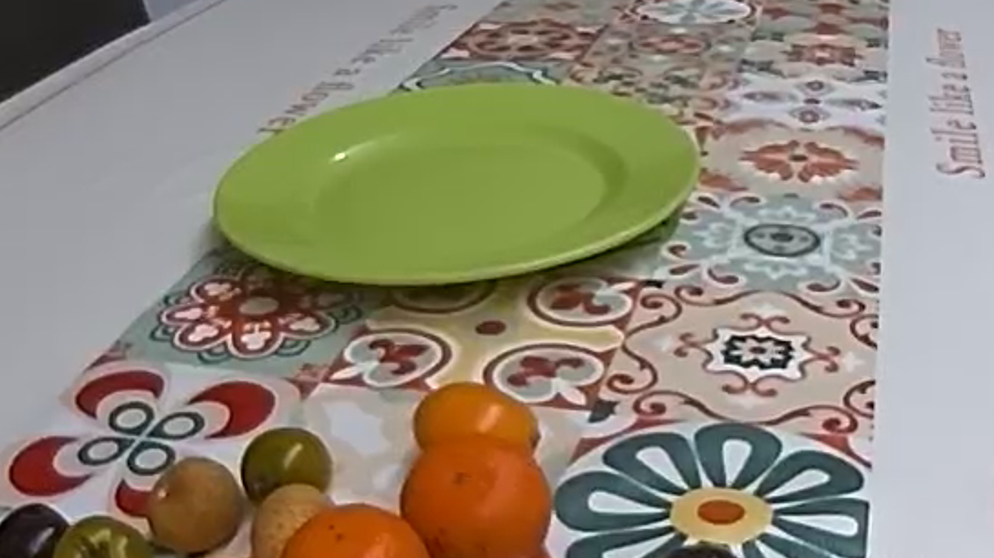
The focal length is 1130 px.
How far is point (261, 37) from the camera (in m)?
0.777
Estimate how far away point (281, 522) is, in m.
0.284
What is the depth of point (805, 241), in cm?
47.1
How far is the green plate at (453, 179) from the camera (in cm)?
50.1
